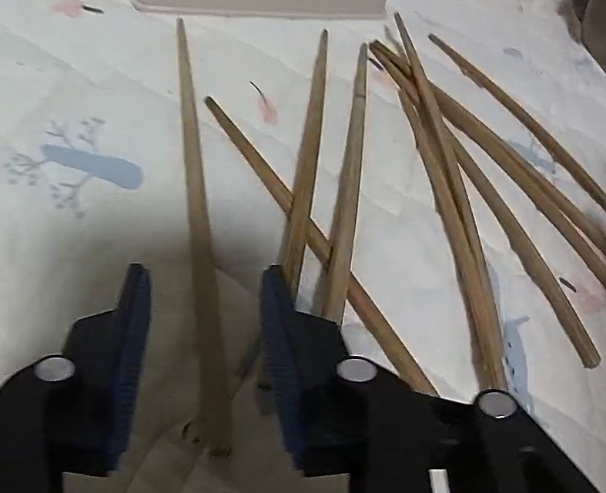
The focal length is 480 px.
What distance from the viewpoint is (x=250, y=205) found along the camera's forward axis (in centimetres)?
19.7

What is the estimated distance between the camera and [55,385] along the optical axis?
72 millimetres

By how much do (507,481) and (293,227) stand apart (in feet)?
0.465

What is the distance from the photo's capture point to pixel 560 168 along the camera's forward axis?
0.278 meters

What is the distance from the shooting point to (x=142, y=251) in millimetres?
169

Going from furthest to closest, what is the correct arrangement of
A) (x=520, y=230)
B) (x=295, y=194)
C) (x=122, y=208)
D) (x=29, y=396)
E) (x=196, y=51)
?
(x=196, y=51) → (x=520, y=230) → (x=295, y=194) → (x=122, y=208) → (x=29, y=396)

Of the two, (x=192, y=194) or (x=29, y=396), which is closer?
(x=29, y=396)

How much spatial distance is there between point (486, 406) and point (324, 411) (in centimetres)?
2.9

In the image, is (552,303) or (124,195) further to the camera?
(552,303)

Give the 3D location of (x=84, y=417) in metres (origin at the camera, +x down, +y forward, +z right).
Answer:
(0.031, 0.071, -0.035)

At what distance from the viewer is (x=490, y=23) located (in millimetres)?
391

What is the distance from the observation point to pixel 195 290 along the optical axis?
0.167 meters

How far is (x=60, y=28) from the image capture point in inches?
8.98

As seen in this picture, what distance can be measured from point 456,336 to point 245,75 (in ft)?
0.564

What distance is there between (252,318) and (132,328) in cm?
7.5

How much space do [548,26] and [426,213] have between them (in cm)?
38.1

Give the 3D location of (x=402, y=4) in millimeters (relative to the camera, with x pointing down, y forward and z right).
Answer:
(-198, 360, 92)

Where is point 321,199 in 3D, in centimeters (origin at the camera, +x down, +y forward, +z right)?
(-2.1, 21.0, 0.8)

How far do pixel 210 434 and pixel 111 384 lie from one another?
7.1cm

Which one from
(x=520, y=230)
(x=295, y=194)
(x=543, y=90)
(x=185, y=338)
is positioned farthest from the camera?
(x=543, y=90)

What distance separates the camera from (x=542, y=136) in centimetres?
28.7

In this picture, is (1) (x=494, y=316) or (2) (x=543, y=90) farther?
(2) (x=543, y=90)

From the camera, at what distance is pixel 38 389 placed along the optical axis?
0.070 metres
